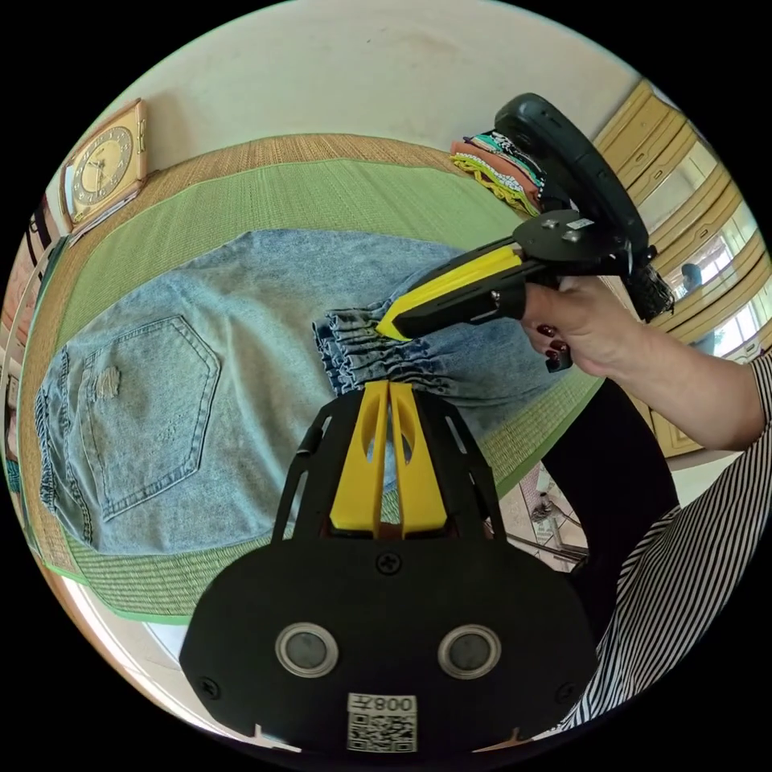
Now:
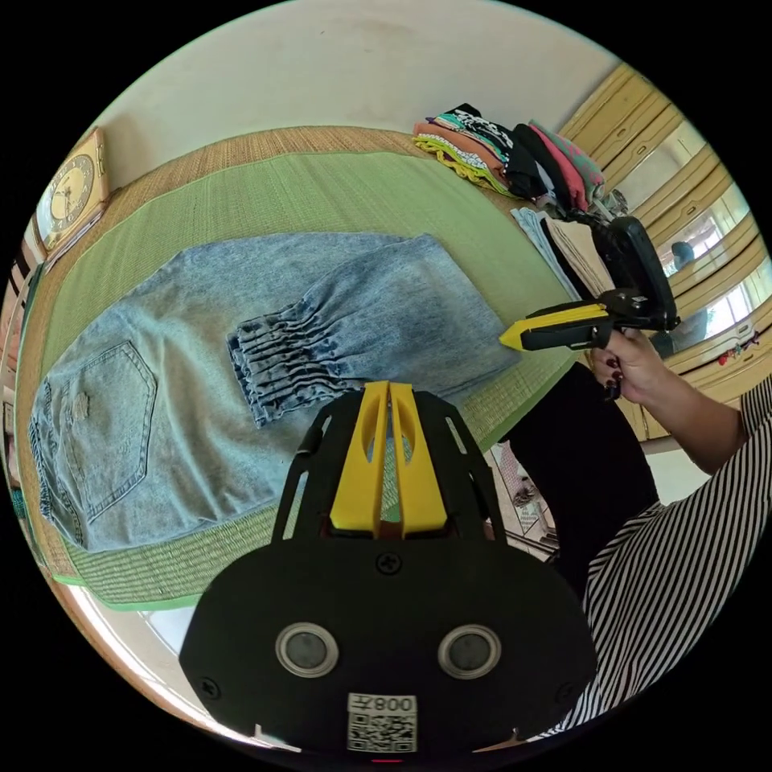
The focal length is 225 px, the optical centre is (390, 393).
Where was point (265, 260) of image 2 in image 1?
[343, 254]
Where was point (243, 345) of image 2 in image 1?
[338, 334]
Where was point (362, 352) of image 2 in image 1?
[452, 352]
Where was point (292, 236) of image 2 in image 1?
[368, 235]
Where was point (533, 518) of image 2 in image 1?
[548, 534]
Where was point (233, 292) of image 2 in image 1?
[311, 281]
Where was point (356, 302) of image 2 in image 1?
hidden
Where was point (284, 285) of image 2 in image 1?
[366, 281]
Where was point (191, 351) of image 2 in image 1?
[267, 334]
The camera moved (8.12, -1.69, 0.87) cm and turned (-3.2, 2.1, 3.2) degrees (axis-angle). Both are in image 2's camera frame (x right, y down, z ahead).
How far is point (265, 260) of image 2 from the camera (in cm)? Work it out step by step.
Match in image 1: (343, 254)
Lens distortion: too large to triangulate
Estimated depth: about 23.7 cm
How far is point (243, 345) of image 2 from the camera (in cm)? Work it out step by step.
Match in image 1: (338, 334)
Lens distortion: too large to triangulate
Estimated depth: about 18.3 cm
